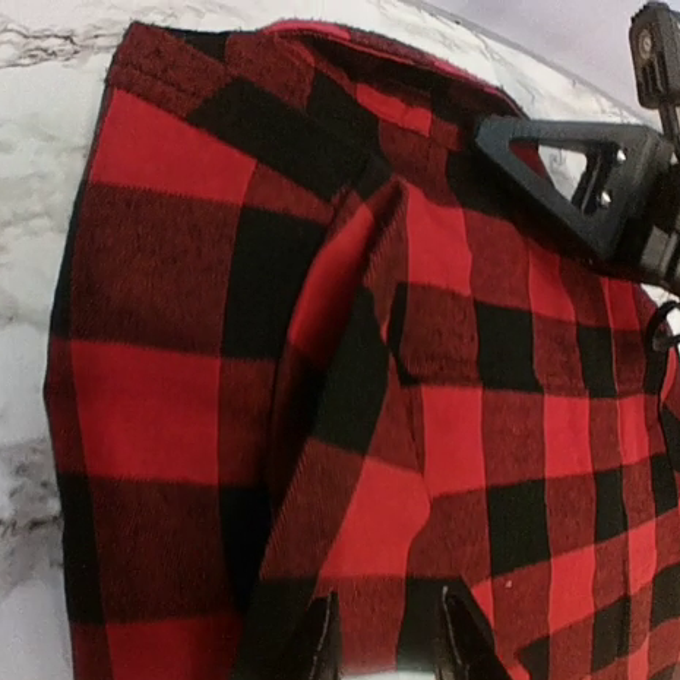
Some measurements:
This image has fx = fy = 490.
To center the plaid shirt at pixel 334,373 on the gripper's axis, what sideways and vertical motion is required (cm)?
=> left: 1.5 cm / up: 2.5 cm
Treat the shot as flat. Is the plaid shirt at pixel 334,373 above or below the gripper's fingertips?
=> above
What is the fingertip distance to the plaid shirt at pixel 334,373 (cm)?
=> 7.0 cm
